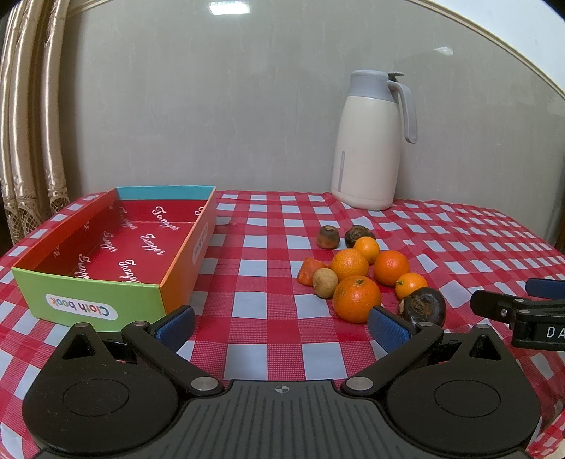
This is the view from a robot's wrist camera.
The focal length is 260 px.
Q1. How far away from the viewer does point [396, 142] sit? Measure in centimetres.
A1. It's about 42.3 cm away.

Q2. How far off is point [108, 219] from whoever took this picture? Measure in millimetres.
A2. It's roughly 325 mm from the lens.

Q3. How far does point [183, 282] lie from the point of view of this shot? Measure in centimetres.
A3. About 20.4 cm.

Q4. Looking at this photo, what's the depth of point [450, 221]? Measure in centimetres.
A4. 46.3 cm, roughly.

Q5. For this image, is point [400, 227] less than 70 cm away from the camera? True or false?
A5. True.

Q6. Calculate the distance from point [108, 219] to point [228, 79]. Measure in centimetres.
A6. Best guess: 37.3 cm.

